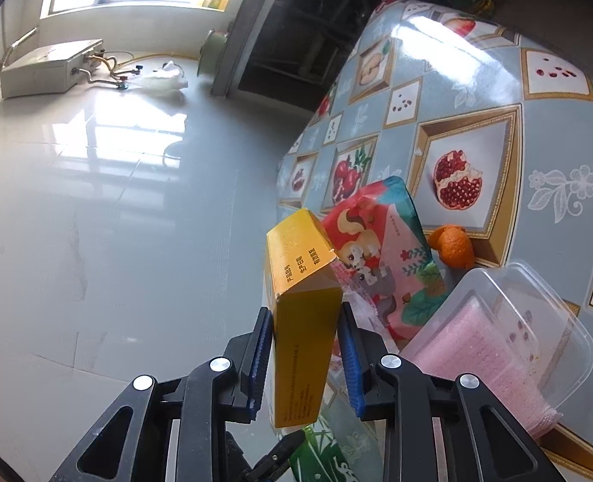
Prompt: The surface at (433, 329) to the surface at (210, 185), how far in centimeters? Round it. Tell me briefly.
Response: ~67 cm

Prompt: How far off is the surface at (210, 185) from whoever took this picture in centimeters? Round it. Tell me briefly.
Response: Maybe 69 cm.

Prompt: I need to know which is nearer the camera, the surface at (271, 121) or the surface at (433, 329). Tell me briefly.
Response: The surface at (433, 329) is closest.

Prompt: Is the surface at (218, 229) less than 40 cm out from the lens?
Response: No.

